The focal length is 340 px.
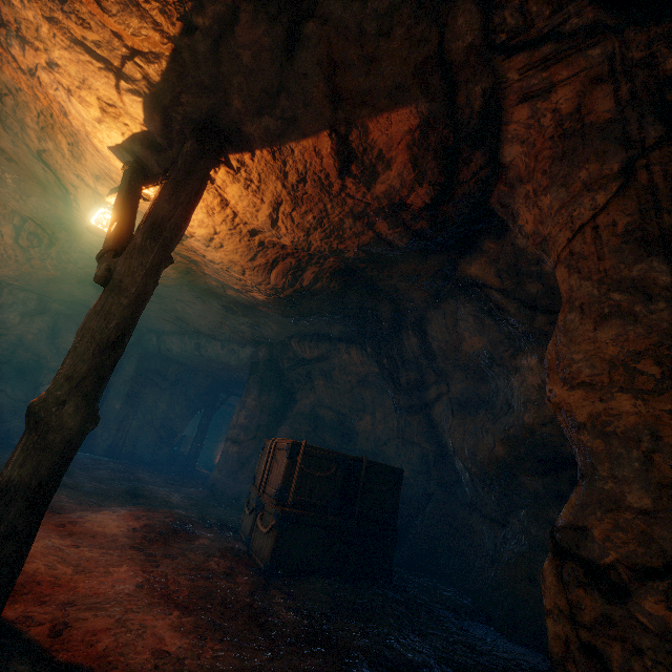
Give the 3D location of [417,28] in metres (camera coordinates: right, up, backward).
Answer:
(0.68, 2.55, -2.79)

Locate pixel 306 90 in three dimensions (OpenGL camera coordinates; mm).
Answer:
(-306, 2507, -3436)

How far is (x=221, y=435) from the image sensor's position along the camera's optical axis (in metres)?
21.7

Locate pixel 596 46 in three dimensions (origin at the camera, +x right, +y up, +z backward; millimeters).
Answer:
(1952, 2164, -2514)

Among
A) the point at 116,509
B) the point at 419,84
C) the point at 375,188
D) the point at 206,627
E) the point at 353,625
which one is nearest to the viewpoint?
the point at 206,627

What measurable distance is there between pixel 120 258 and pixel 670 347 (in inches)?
166

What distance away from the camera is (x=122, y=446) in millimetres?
13477

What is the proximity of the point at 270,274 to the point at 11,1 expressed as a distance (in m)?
4.26

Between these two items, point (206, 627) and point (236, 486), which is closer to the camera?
point (206, 627)

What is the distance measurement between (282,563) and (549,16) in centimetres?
620

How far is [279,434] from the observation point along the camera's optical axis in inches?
433

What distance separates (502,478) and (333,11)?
6525 millimetres

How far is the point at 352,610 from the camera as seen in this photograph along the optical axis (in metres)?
3.82

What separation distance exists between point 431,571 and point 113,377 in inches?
551

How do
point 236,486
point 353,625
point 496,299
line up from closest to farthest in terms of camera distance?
point 353,625 < point 496,299 < point 236,486

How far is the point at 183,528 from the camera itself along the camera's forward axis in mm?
5395

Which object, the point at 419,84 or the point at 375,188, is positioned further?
the point at 375,188

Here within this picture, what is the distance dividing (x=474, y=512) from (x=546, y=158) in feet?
21.1

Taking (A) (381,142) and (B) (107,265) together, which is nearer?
(B) (107,265)

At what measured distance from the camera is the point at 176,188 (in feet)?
11.3

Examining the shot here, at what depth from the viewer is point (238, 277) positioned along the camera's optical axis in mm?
6695

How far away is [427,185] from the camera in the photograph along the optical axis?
160 inches

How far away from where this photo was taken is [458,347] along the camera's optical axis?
285 inches
